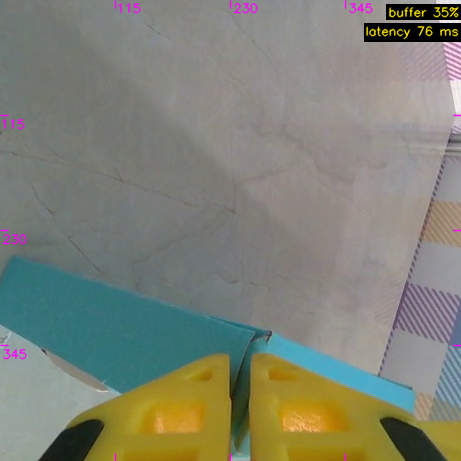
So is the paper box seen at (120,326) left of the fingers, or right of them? It's left for the paper box seen at (120,326).
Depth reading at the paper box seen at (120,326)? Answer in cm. The depth is 12.4 cm.
